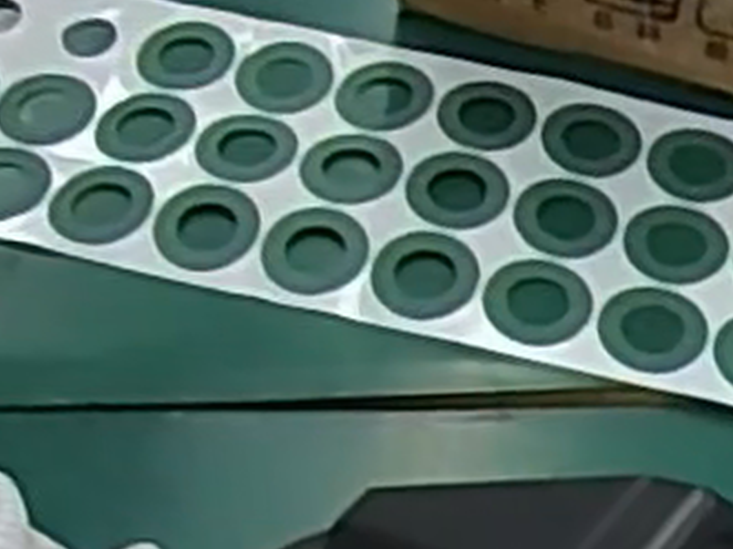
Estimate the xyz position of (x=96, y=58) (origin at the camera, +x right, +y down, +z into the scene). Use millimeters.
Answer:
(-87, -70, 549)

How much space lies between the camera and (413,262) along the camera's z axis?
490 mm

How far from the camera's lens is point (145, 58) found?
1.787 ft

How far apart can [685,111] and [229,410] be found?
0.18 m

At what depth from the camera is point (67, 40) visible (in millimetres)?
554

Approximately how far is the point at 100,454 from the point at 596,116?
18.8cm

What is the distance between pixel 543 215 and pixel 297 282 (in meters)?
0.08

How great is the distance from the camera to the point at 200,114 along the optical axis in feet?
1.76

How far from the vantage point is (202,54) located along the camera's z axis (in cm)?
54.8

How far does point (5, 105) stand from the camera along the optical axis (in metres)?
0.54

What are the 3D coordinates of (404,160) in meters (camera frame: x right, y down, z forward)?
(0.012, -0.035, 0.514)

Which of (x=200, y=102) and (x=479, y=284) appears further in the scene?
(x=200, y=102)

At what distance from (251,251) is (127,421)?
0.06 metres

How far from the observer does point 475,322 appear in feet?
1.56

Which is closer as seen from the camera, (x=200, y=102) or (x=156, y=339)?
(x=156, y=339)

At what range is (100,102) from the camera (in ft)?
1.76

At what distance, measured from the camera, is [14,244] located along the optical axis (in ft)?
1.63

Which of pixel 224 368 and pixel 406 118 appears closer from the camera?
pixel 224 368

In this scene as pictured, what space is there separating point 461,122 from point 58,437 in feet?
0.53

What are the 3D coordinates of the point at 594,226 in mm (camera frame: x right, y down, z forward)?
(69, -14, 499)
